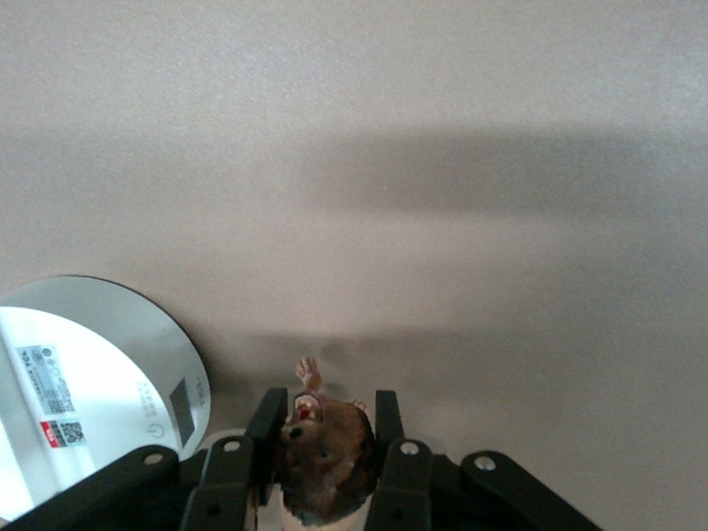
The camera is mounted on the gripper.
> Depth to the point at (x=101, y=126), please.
Close to 17.4 centimeters.
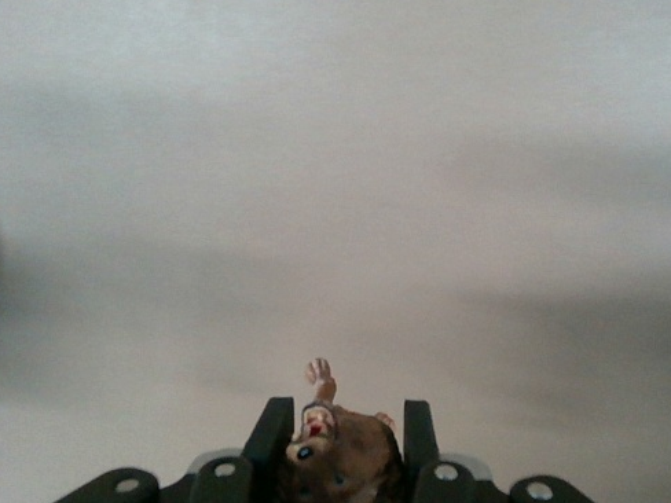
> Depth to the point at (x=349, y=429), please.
Close to 13.0 centimeters.
